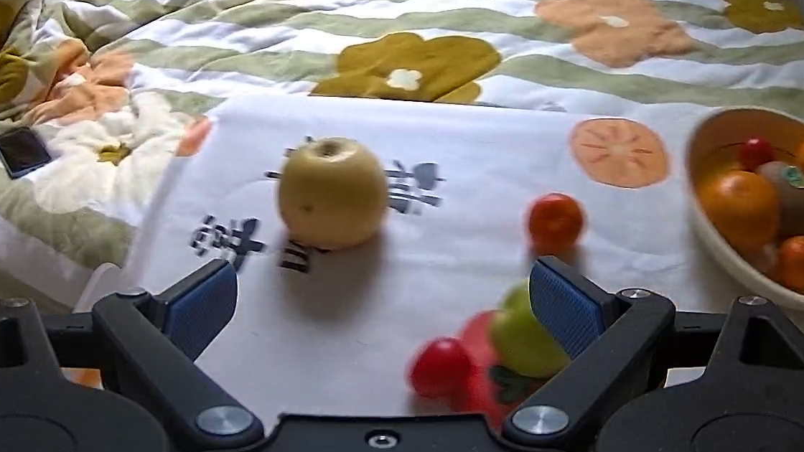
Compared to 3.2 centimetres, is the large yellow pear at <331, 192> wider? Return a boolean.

true

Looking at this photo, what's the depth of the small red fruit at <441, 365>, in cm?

26.0

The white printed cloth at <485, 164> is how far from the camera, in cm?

39.8

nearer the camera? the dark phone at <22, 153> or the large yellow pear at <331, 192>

large yellow pear

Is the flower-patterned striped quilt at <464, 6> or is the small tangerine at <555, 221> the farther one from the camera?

flower-patterned striped quilt

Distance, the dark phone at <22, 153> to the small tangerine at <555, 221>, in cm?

81.1

